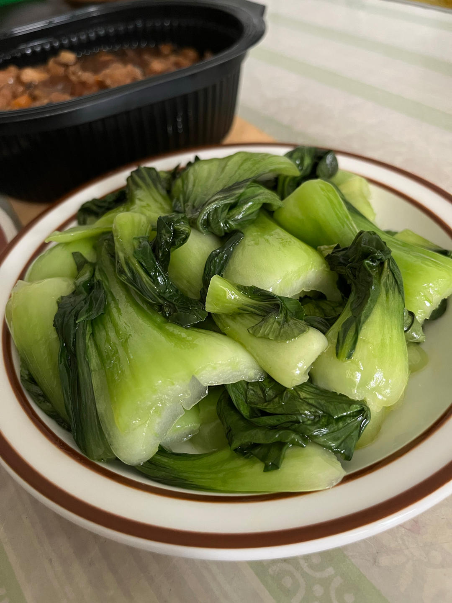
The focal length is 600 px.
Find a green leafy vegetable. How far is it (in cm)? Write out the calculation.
Location: (150, 366)
Edge pixels: (105, 238), (172, 424)
Size in the image = sqrt((172 - 105)**2 + (424 - 238)**2) = 198 px
True size ~ 7.4 cm
Distance = focal length * true size / size in the image = 600 * 7.4 / 198 = 22.4 cm
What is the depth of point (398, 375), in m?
0.23
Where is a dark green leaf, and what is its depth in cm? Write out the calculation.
Location: (77, 360)
Edge pixels: (75, 253), (88, 456)
Size in the image = sqrt((88 - 75)**2 + (456 - 253)**2) = 203 px
True size ~ 8.0 cm
Distance = focal length * true size / size in the image = 600 * 8.0 / 203 = 23.6 cm
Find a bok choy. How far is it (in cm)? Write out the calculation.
Location: (367, 327)
Edge pixels: (369, 233), (371, 409)
Size in the image = sqrt((371 - 369)**2 + (409 - 233)**2) = 176 px
True size ~ 6.7 cm
Distance = focal length * true size / size in the image = 600 * 6.7 / 176 = 22.8 cm
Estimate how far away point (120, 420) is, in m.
0.22
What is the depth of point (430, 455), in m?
0.21
